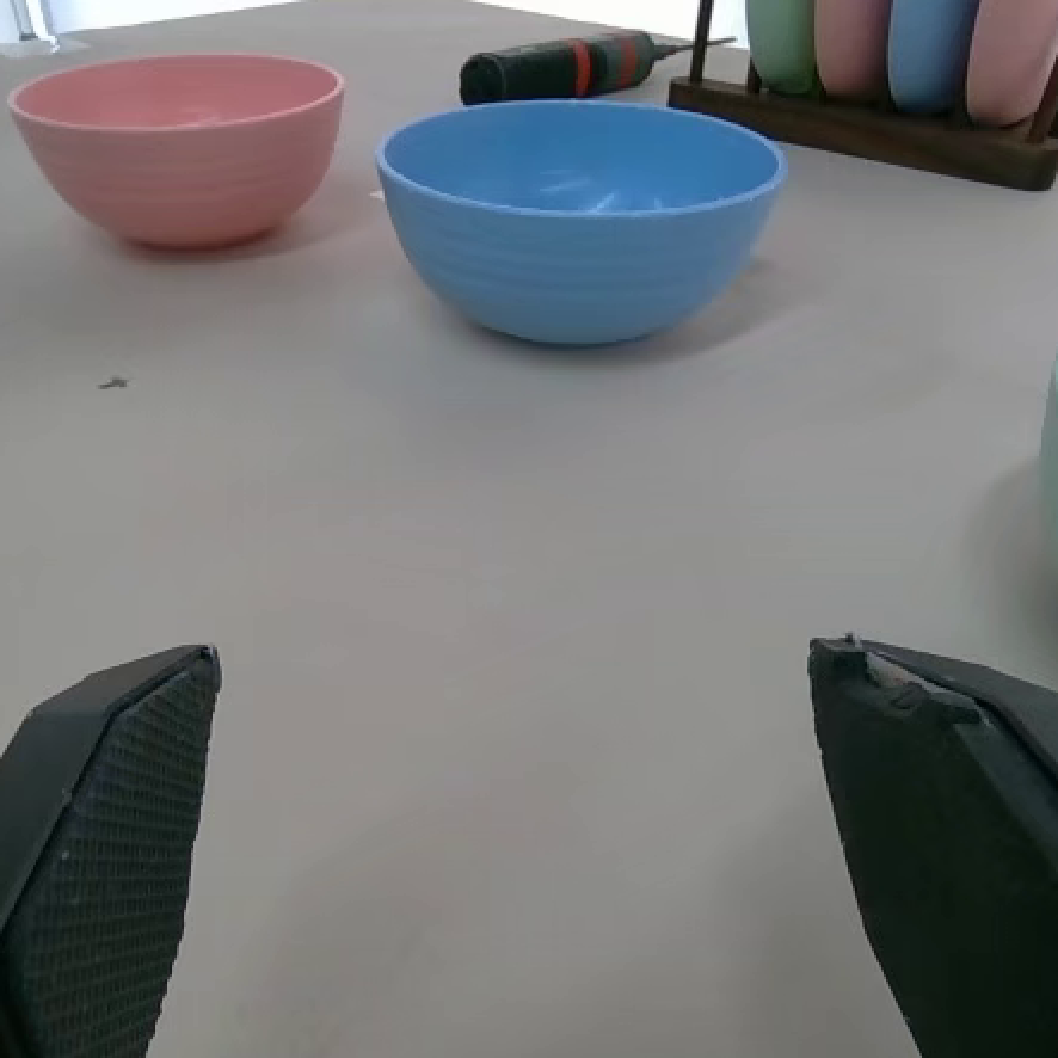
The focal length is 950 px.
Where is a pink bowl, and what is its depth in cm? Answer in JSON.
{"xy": [192, 151], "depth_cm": 32.2}
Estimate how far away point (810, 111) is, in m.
0.506
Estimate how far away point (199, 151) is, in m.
0.323
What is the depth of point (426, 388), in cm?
30.1
